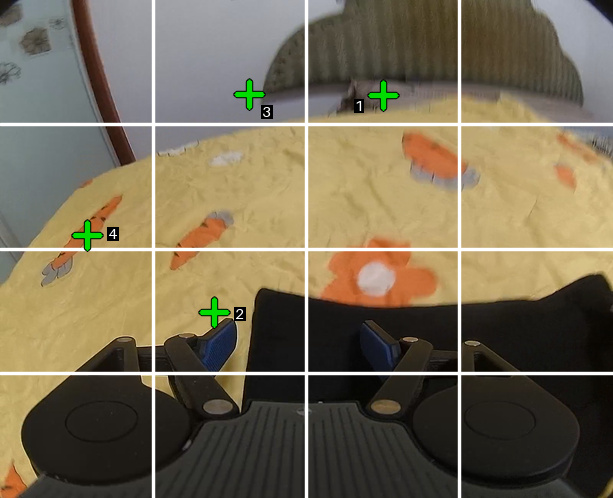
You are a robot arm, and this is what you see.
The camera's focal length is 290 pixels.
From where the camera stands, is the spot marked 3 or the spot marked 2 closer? The spot marked 2
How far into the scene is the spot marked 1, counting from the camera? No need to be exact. 83 cm
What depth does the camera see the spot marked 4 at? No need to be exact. 36 cm
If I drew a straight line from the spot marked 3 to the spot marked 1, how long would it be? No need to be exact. 58 cm
